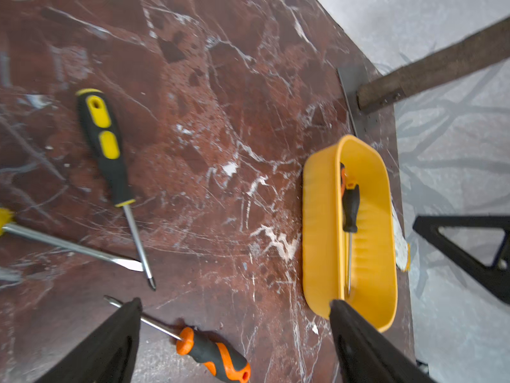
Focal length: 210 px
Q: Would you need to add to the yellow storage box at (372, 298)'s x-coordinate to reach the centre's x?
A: no
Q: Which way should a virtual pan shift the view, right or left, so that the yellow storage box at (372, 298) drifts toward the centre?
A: right
